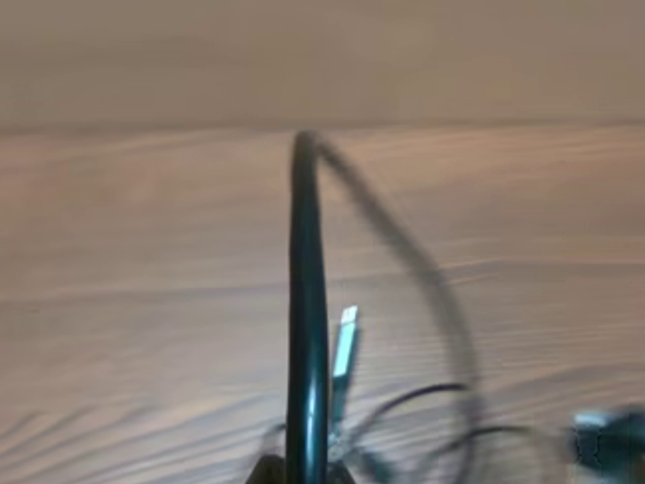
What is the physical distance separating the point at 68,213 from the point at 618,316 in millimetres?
475

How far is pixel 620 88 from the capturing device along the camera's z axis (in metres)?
0.63

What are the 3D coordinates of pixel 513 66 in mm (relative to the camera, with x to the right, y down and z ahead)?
(171, -158, 587)

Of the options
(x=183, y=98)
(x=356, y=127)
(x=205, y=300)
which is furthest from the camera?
(x=356, y=127)

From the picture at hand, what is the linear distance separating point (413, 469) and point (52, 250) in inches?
12.88

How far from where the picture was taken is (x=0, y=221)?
518 mm

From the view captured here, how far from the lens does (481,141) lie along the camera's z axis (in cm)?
63.7

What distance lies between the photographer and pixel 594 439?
12.46 inches

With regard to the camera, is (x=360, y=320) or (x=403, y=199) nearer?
(x=360, y=320)

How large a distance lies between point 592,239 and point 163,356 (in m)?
0.40

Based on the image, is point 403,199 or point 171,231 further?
point 403,199

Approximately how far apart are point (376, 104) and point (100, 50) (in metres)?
0.24

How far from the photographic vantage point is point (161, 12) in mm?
485

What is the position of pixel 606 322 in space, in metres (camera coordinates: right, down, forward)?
(0.243, 0.069, 0.553)

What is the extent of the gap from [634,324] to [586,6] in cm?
27.0

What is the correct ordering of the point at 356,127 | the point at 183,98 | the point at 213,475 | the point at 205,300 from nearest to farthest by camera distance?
the point at 213,475, the point at 205,300, the point at 183,98, the point at 356,127

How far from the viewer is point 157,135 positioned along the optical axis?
1.918ft

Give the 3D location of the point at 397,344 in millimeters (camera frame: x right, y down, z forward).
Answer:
(60, 82, 513)

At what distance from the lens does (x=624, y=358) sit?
53.7cm

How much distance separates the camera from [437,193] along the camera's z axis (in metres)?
0.60

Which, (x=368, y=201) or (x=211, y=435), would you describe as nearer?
(x=211, y=435)

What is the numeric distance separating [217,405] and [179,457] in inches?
1.77

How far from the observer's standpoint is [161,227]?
1.761ft
